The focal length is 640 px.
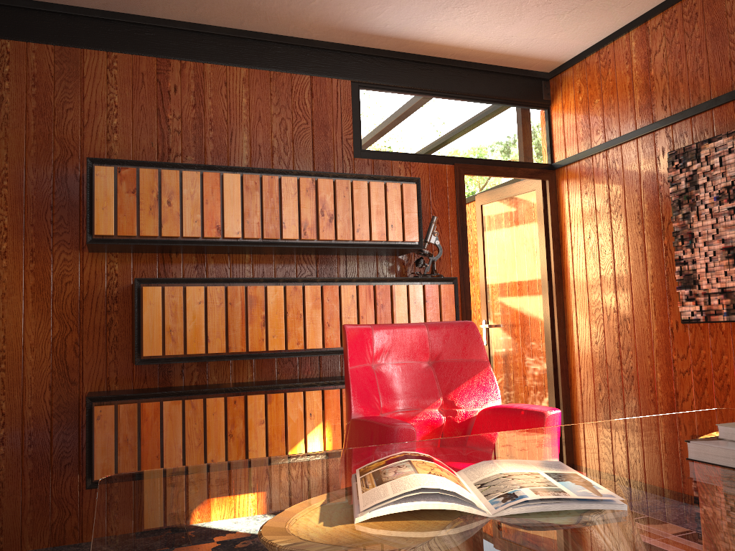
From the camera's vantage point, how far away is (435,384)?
2.45 metres

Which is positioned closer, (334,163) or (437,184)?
(334,163)

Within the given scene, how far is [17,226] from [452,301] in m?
2.17

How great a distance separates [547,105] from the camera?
13.7 feet

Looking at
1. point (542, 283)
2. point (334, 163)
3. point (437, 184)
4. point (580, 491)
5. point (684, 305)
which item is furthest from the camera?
point (542, 283)

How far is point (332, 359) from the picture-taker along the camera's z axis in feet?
11.4

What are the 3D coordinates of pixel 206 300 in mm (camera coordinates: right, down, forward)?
(-753, 119, 2974)

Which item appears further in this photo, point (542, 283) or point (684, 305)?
point (542, 283)

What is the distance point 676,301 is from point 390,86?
198 cm

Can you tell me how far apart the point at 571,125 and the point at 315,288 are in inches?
79.9

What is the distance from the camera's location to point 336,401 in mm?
3131

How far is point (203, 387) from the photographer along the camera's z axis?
3.01 metres

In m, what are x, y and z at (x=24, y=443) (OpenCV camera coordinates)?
(-1.56, 0.77, 2.90)

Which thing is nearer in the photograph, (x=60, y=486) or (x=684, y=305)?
(x=60, y=486)

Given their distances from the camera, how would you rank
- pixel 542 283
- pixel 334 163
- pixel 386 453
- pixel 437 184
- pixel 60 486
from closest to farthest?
1. pixel 386 453
2. pixel 60 486
3. pixel 334 163
4. pixel 437 184
5. pixel 542 283

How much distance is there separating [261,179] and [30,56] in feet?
4.10

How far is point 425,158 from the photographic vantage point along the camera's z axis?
3818mm

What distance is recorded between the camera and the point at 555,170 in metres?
4.15

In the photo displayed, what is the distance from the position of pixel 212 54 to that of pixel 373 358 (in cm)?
197

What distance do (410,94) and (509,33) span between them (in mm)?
655

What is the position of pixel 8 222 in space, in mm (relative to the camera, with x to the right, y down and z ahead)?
(-1671, -245, 2960)

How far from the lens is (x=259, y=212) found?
308 cm

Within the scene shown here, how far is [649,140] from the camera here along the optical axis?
11.2ft
